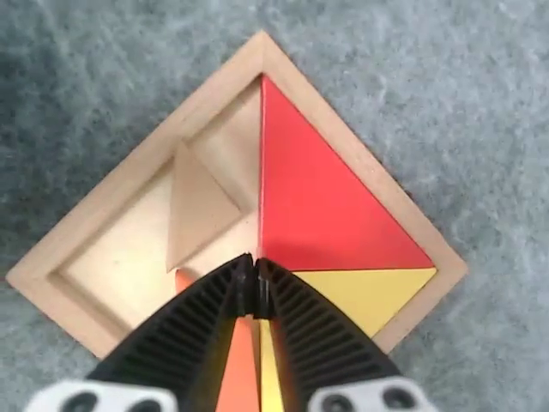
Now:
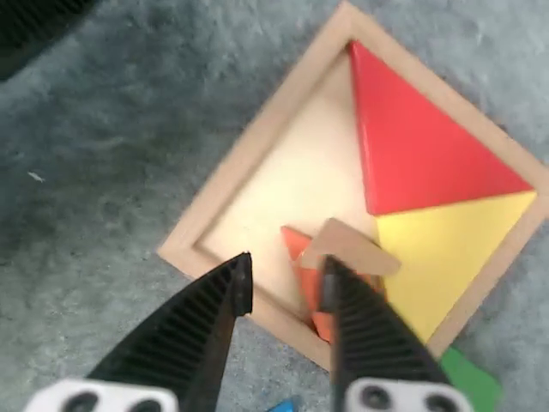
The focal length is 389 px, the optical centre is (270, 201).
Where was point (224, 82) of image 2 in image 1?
[90, 140]
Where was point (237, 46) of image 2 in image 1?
[103, 101]
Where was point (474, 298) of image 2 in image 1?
hidden
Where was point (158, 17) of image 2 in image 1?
[8, 67]
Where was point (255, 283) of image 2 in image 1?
hidden
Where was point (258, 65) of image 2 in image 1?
[131, 122]
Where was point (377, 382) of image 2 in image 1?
on the gripper
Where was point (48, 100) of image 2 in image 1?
out of view
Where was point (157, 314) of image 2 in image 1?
on the gripper
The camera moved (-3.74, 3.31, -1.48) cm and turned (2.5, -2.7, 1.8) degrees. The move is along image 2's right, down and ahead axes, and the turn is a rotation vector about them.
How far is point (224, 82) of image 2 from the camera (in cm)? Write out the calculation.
In image 1: (90, 140)
Lens distortion: small
Corrected for the turn = (90, 140) rotated by (-2.5, 2.7, -1.8) degrees = (111, 164)
Shift in x = 111 - 224 = -113 px
Pixels from centre = 111 - 270 = -159 px
Depth = (focal length × move right - pixels from centre × move ahead) / shift = (389 × (-3.74) - (-159) × (-1.48)) / (-113) = (-1454.86 - 235.32) / (-113) = -1690.18 / (-113) = 15.0 cm
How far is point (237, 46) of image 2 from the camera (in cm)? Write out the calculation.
In image 1: (103, 101)
Lens distortion: small
Corrected for the turn = (103, 101) rotated by (-2.5, 2.7, -1.8) degrees = (123, 125)
Shift in x = 123 - 237 = -114 px
Pixels from centre = 123 - 270 = -147 px
Depth = (focal length × move right - pixels from centre × move ahead) / shift = (389 × (-3.74) - (-147) × (-1.48)) / (-114) = (-1454.86 - 217.56) / (-114) = -1672.42 / (-114) = 14.7 cm
